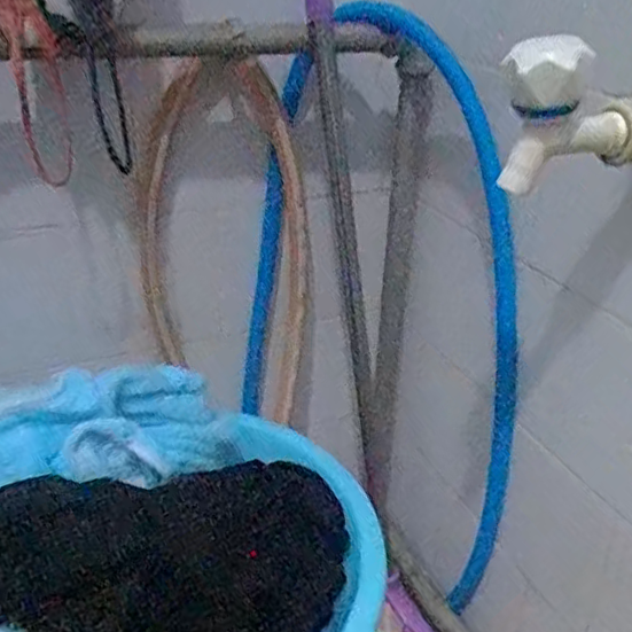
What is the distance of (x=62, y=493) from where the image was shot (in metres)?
0.432

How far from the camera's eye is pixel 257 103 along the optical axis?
687 millimetres

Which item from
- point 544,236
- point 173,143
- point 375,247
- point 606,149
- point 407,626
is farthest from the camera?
point 407,626

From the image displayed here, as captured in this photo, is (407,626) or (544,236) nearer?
(544,236)

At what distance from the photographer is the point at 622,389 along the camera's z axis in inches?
20.82

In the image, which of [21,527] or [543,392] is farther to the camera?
[543,392]

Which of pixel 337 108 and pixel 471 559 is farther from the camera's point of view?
pixel 471 559

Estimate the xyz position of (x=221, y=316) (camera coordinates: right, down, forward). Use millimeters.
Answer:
(-107, 0, 794)

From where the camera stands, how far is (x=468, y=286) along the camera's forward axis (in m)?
0.728

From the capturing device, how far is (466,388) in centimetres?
74.5

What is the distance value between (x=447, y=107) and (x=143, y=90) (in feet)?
0.944

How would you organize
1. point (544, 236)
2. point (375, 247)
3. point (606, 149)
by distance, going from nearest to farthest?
point (606, 149) < point (544, 236) < point (375, 247)

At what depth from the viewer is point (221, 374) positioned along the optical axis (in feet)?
2.705

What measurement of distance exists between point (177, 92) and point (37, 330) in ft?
0.902

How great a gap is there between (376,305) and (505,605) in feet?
1.080

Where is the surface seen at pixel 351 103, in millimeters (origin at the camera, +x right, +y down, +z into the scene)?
(33, -198, 647)

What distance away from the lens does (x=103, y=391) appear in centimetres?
53.7

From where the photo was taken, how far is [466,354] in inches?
29.16

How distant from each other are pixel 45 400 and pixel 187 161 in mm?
281

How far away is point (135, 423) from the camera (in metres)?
0.548

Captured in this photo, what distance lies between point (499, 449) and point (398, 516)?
0.194m

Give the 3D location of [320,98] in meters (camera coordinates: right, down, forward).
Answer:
(0.004, -0.199, 0.634)

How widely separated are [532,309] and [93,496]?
0.376 meters
